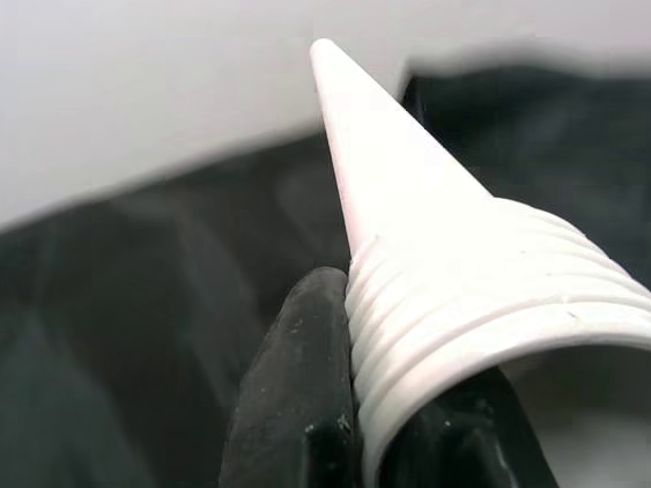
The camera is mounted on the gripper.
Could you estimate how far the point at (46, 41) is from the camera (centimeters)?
33.3 cm
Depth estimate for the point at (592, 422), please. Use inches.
2.9 in
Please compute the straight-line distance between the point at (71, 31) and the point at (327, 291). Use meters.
0.362 m
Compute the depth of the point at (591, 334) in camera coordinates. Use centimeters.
5.5 cm
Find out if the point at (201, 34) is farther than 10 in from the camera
yes
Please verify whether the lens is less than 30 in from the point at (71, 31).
yes
